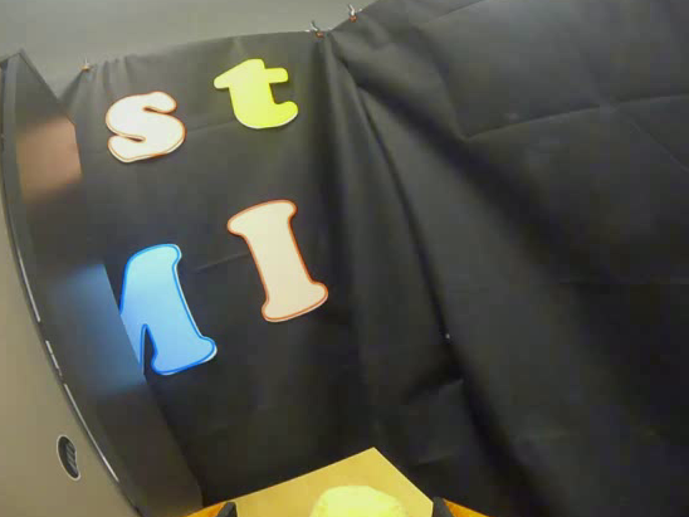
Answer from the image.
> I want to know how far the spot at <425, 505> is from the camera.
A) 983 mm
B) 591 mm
B
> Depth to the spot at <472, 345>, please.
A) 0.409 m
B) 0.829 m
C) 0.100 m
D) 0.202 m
B
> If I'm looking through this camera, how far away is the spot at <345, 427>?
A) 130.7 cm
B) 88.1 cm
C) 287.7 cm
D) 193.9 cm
B
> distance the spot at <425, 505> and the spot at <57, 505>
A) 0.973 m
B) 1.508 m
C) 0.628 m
C
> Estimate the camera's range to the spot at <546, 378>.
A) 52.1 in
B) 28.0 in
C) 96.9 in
B
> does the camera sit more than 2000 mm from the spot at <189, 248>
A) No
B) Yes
A
